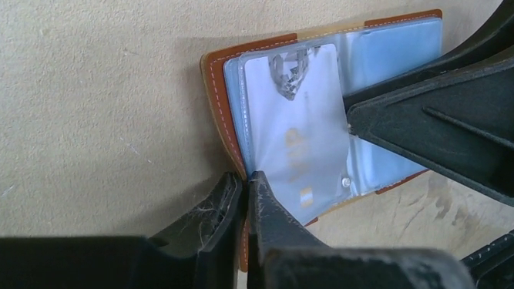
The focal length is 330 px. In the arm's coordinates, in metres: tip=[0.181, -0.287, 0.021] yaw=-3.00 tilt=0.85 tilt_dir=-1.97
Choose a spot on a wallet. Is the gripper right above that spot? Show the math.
Wallet: pixel (279, 79)
Spot straight below the gripper: (233, 172)
Gap right in the picture ≈ 0.012 m
Gap up in the picture ≈ 0.045 m
Picture right, in the arm's axes = (cos(yaw), sin(yaw)) = (cos(-3.00), sin(-3.00)) = (-0.990, -0.141)
Picture up, in the arm's axes = (-sin(yaw), cos(yaw)) = (0.141, -0.990)
Move = gap right × picture right + gap up × picture up = 0.012 × (-0.990, -0.141) + 0.045 × (0.141, -0.990) = (-0.006, -0.046) m
Target = tip + move = (0.181, -0.287) + (-0.006, -0.046) = (0.175, -0.333) m
Distance to move = √((-0.006)² + (-0.046)²) = 0.046 m
Lined up (within 0.02 m)? 0.046 ≥ 0.02, so no
